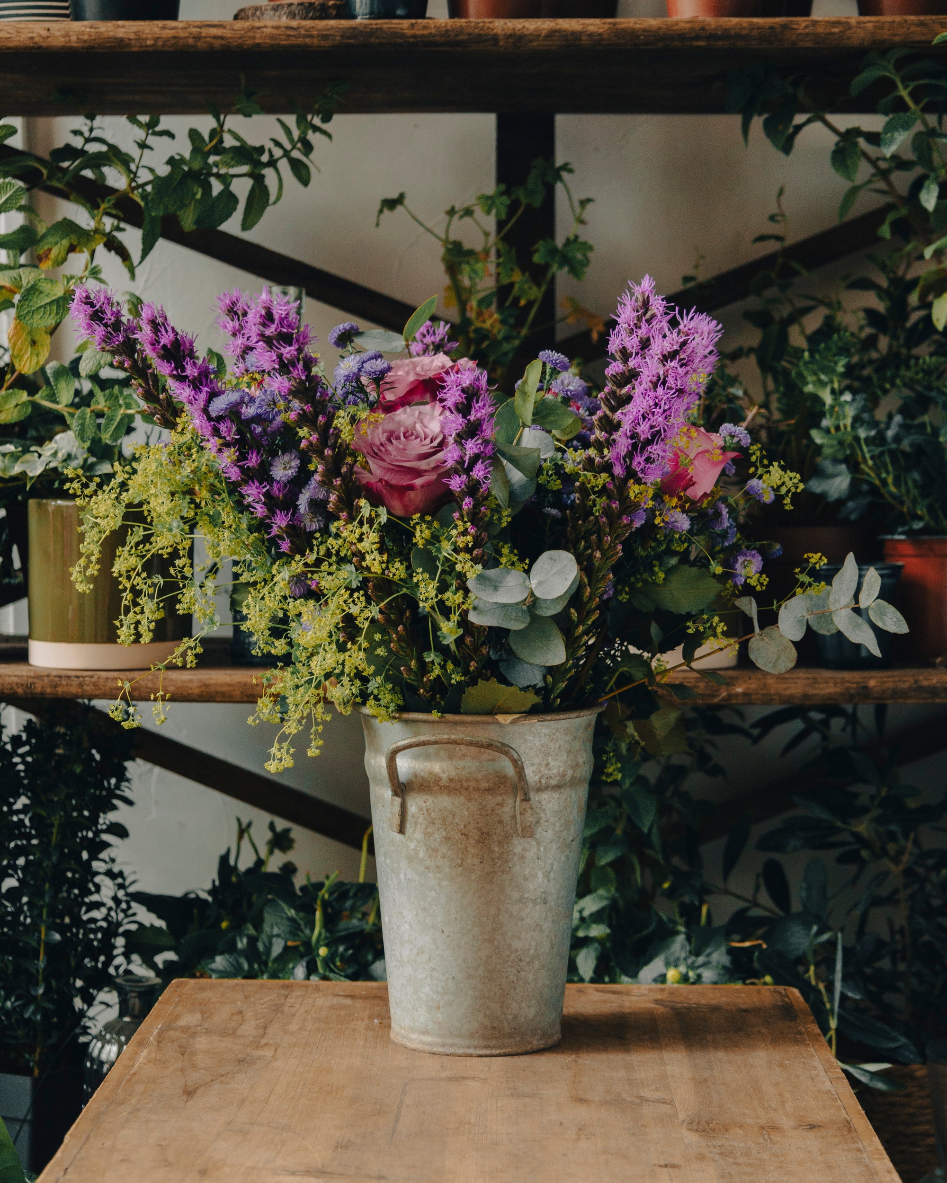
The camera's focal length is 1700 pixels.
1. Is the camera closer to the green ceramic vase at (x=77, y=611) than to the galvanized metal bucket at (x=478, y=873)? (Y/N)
N
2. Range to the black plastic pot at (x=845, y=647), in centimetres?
169.2 centimetres
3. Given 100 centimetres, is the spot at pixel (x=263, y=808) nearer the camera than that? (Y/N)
N
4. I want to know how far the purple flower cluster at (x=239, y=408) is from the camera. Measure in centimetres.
125.1 centimetres
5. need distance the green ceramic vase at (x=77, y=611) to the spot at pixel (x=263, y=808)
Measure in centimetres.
54.6 centimetres
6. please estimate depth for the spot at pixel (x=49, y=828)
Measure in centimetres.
185.1 centimetres
